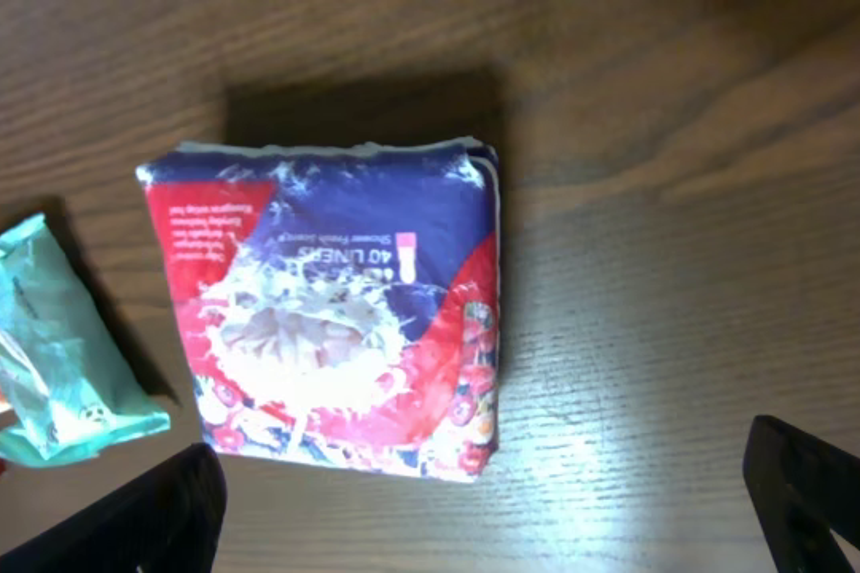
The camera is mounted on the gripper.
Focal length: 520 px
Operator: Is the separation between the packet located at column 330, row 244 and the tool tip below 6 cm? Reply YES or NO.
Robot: NO.
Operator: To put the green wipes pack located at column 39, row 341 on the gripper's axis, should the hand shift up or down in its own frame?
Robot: Down.
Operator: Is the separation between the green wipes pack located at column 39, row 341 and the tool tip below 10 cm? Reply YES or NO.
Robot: NO.
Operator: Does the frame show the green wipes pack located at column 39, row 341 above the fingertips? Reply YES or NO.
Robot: YES.
